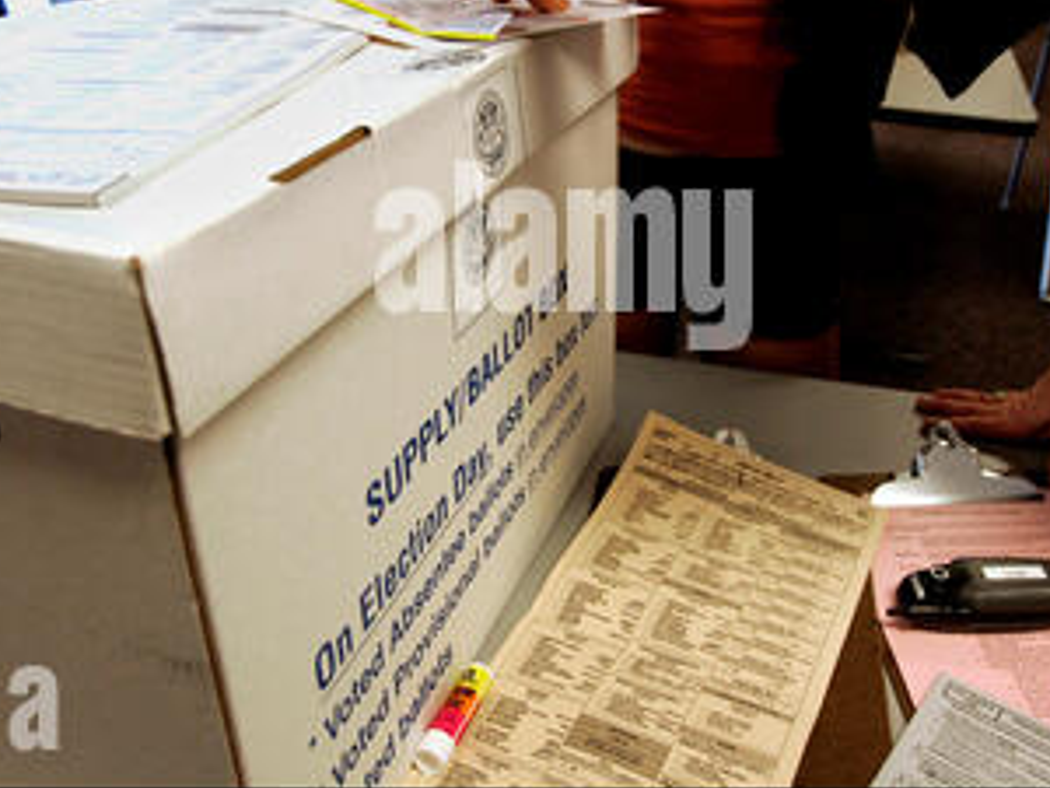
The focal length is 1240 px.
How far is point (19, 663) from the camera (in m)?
0.527
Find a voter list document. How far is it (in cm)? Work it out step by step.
Location: (680, 628)
Endpoints: (453, 786), (838, 492)
Apparent size = sqrt((838 - 453)**2 + (786 - 492)**2) = 484 px
True size ~ 27.3 cm
Depth = focal length * true size / apparent size = 1240 * 27.3 / 484 = 69.9 cm
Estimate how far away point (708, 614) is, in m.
0.711
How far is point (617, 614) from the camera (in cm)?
70.8
